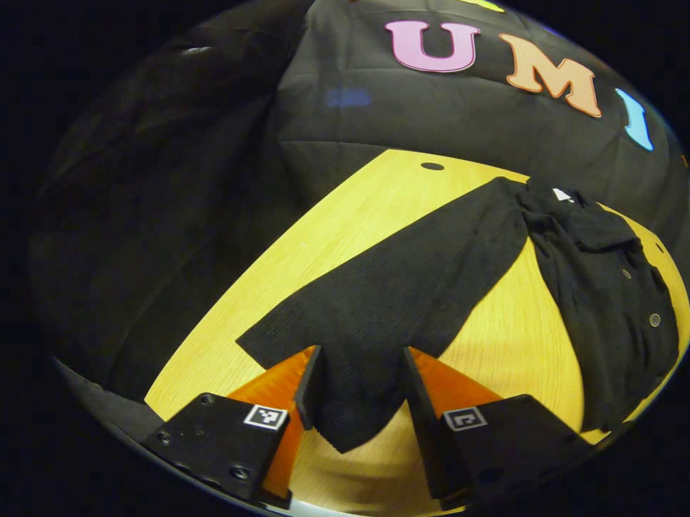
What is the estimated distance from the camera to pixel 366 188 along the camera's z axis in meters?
0.333

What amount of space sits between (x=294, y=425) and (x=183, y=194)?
55.2 cm

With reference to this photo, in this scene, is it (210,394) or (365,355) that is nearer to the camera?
(210,394)

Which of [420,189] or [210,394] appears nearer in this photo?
[210,394]

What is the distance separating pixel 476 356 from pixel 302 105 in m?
0.876

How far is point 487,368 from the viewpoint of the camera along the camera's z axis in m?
0.120

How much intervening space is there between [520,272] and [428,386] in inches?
7.14

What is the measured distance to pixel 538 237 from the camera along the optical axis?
0.206m

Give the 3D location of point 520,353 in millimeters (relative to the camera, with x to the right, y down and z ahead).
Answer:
(132, 84, 121)

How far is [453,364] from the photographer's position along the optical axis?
0.424ft

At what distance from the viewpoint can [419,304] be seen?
0.162m

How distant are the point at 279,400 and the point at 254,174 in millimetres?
704

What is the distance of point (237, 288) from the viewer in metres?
0.185

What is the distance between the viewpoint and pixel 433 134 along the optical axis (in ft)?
1.831

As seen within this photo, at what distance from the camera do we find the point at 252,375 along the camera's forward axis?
0.410 ft

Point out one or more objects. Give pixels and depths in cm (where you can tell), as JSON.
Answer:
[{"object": "yellow wooden table", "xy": [337, 222], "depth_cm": 25.6}, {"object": "black button-up garment", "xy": [603, 287]}]

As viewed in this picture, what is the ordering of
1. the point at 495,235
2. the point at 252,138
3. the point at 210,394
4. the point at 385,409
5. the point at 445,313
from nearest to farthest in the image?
the point at 210,394, the point at 385,409, the point at 445,313, the point at 495,235, the point at 252,138

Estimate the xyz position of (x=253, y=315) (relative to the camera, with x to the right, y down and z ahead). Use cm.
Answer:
(-7.3, 5.0, 16.3)
